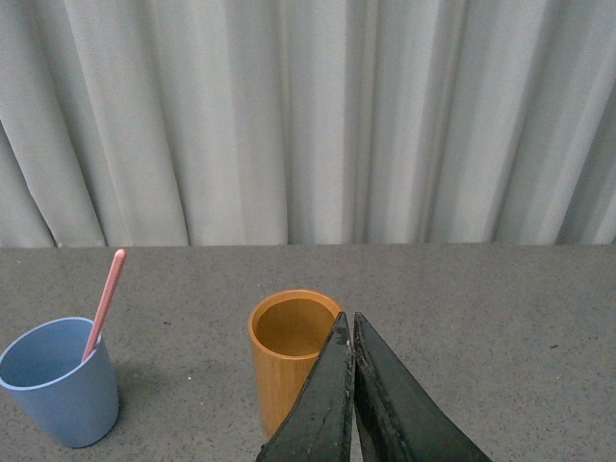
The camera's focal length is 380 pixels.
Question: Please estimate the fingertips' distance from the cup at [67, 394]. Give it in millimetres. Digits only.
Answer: 308

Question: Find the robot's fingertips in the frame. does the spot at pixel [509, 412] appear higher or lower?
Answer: lower

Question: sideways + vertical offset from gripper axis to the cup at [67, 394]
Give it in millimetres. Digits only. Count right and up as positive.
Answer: (-203, -195)

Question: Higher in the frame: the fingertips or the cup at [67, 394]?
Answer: the fingertips

